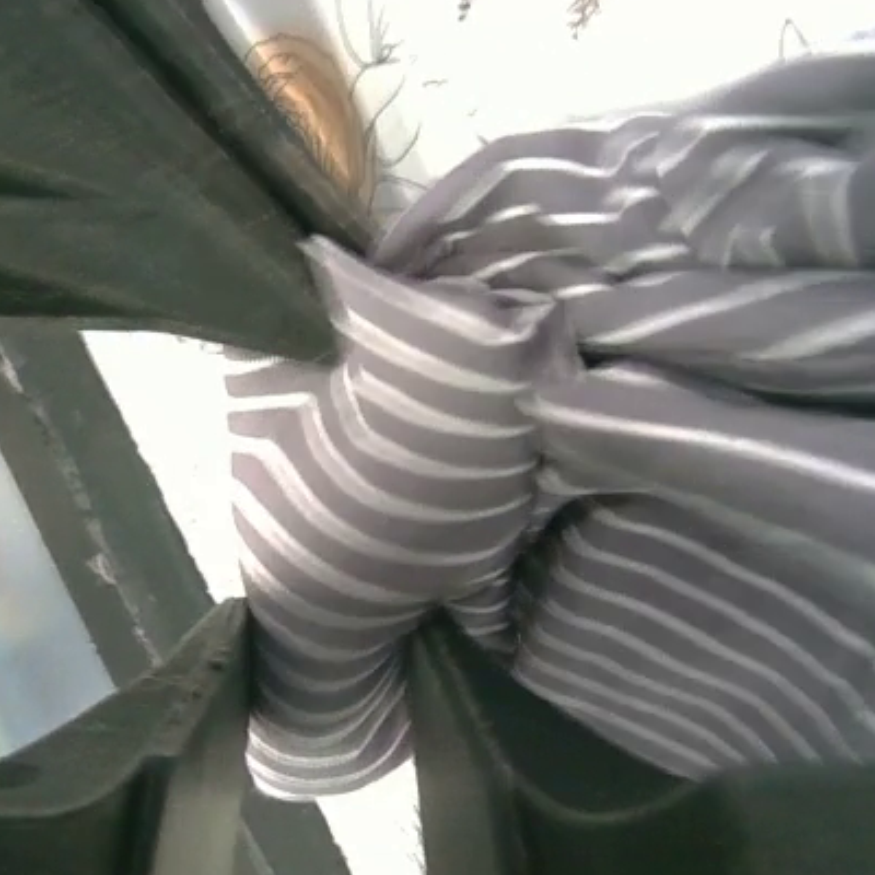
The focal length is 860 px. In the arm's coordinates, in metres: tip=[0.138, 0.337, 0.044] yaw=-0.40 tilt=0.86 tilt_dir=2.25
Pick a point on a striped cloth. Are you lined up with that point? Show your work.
Striped cloth: pixel (677, 407)
Where the gripper would land, going straight down: (440, 552)
Offset right in the picture ≈ 0.051 m
Offset up in the picture ≈ 0.052 m
Picture right, in the arm's axes = (cos(yaw), sin(yaw)) = (cos(-0.40), sin(-0.40)) = (0.921, -0.389)
Picture up, in the arm's axes = (-sin(yaw), cos(yaw)) = (0.389, 0.921)
Move = offset right × picture right + offset up × picture up = 0.051 × (0.921, -0.389) + 0.052 × (0.389, 0.921) = (0.067, 0.028) m
Target = tip + move = (0.138, 0.337) + (0.067, 0.028) = (0.205, 0.365) m
Length of the move = √(0.067² + 0.028²) = 0.073 m
Lined up (within 0.02 m)? 0.073 ≥ 0.02, so no
